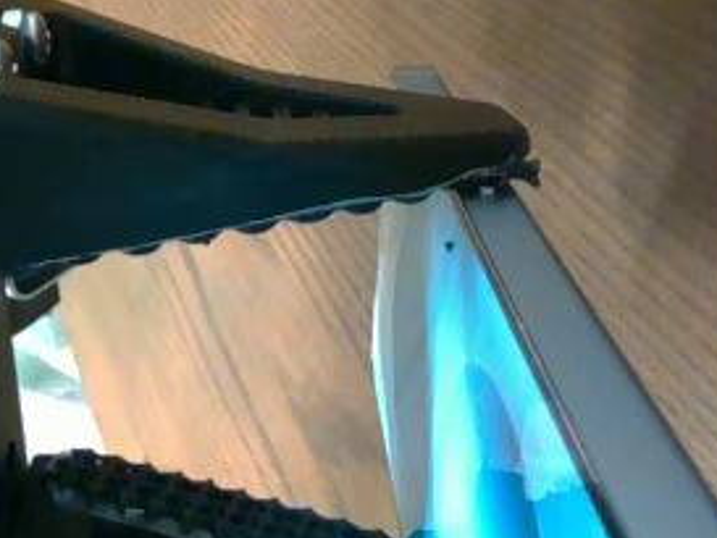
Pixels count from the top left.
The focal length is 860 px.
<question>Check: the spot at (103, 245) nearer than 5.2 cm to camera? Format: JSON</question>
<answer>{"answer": false}</answer>
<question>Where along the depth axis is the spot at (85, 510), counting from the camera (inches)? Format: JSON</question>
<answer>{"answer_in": 5.8}</answer>
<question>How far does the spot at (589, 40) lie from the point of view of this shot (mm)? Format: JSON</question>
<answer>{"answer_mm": 206}</answer>
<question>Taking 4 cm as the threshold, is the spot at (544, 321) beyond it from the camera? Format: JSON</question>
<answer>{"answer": true}</answer>
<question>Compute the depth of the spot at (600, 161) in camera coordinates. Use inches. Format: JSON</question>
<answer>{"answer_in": 8.0}</answer>
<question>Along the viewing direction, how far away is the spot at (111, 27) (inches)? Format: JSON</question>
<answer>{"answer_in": 4.5}</answer>
